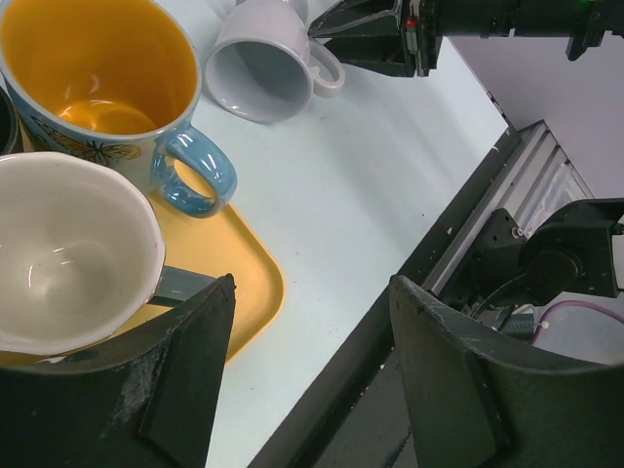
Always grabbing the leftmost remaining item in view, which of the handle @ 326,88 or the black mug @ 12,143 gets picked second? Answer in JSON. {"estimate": "the handle"}
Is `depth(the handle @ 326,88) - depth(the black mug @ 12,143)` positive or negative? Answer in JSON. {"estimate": "positive"}
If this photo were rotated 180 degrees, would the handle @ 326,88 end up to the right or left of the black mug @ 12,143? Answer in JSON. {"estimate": "left"}
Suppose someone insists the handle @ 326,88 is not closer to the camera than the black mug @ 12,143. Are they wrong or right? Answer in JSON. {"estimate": "right"}
